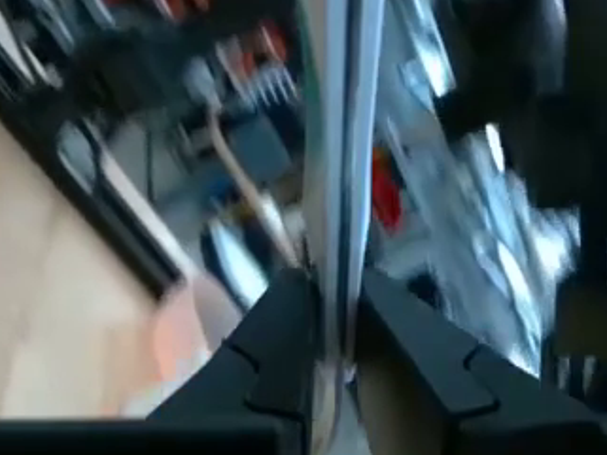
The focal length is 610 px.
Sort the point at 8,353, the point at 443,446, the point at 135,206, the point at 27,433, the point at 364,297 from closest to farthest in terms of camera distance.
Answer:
the point at 27,433
the point at 443,446
the point at 364,297
the point at 8,353
the point at 135,206

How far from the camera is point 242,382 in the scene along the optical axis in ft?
0.216

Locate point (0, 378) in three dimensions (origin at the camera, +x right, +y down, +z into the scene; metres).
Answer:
(-0.194, 0.097, 0.385)

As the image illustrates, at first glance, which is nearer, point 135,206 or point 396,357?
point 396,357

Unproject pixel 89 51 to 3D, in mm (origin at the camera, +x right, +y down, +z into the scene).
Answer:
(-196, -162, 539)

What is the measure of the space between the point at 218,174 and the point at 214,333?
2.102 m

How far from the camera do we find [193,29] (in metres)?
0.530

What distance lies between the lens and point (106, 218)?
2.055ft

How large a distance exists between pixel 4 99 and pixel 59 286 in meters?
0.180

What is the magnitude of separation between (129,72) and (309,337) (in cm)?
50.7

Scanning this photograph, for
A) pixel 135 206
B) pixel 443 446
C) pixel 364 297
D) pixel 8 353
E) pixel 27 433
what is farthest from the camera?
pixel 135 206

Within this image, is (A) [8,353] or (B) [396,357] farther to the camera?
(A) [8,353]

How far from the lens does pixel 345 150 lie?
0.088 m

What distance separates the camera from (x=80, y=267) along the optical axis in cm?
55.9

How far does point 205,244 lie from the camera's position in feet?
7.512

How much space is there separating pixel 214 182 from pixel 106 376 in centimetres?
226.9

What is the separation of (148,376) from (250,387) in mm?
554

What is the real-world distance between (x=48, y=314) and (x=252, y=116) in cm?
187.9

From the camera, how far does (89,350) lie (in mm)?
506

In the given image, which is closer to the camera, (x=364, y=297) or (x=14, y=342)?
(x=364, y=297)

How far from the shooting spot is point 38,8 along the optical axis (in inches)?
77.21

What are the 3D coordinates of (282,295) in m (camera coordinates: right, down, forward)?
(-0.003, 0.010, 0.092)

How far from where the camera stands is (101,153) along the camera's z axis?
2.043ft
